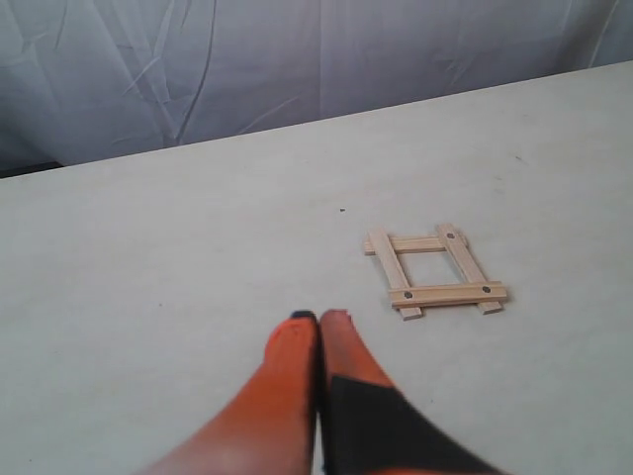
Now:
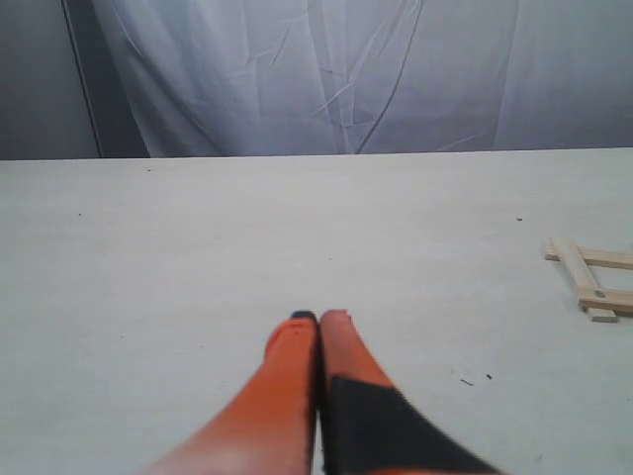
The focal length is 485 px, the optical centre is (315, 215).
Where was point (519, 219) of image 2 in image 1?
[342, 209]
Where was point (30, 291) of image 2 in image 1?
out of view
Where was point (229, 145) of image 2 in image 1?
[29, 139]
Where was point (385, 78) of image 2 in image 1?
[195, 49]
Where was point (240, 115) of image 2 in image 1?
[32, 106]
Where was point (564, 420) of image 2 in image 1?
hidden
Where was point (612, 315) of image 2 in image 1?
[419, 312]
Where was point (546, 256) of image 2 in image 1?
[365, 253]
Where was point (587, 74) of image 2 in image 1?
[395, 25]
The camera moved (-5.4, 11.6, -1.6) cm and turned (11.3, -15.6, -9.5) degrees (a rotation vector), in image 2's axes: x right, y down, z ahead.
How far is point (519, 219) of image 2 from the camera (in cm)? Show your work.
In image 1: (342, 209)
Lens distortion: small
Without the rotation = (342, 209) rotated by (-11.3, 15.6, 9.5) degrees = (474, 325)
Shift in y = 325 - 219 = 106 px
Pixels from centre = 325 - 215 = 110 px
Depth = (focal length * move down - pixels from centre * move ahead) / shift = (485 * 11.6 - 110 * (-1.6)) / 106 = (5626 - (-176)) / 106 = 5802 / 106 = 54.7 cm
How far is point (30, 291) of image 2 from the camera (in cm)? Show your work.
In image 1: out of view, so can't triangulate
Depth by eye: about 42.9 cm
